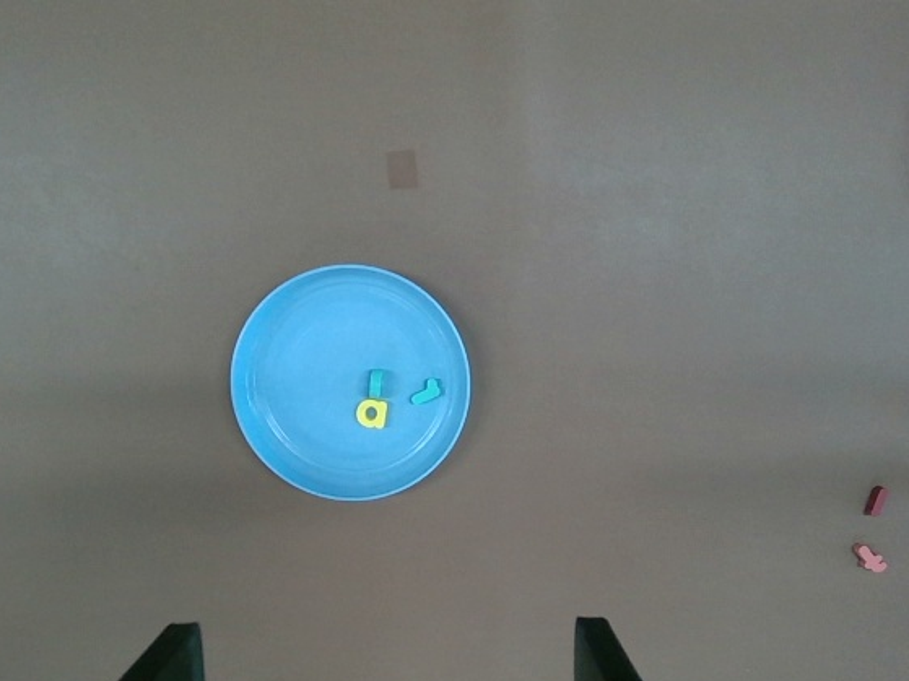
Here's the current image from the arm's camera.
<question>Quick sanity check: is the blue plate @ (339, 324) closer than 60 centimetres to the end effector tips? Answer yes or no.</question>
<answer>Yes.</answer>
